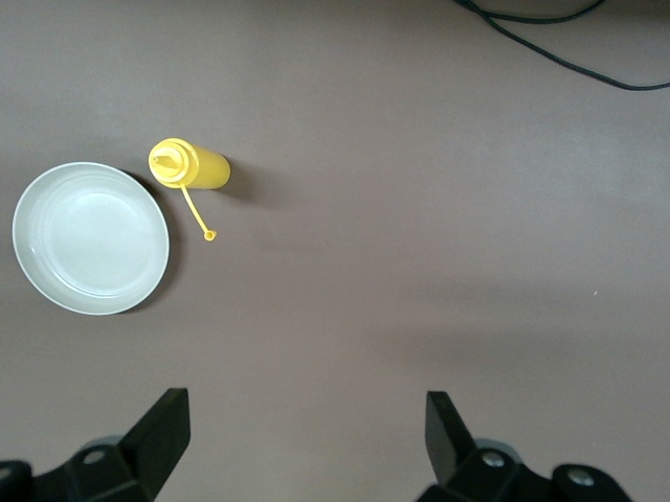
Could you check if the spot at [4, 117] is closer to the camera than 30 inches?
yes
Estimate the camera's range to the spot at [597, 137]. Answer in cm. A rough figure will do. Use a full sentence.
Seen from the camera, the spot at [597, 137] lies at a depth of 53 centimeters.
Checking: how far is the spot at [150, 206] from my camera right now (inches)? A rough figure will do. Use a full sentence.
The camera sees the spot at [150, 206] at a depth of 21 inches.
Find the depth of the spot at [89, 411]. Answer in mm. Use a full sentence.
The estimated depth of the spot at [89, 411] from the camera is 580 millimeters.
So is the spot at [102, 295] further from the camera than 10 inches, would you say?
yes
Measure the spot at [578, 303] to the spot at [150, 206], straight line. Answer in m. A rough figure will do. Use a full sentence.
Between the spot at [578, 303] and the spot at [150, 206], the distance is 0.59 meters.
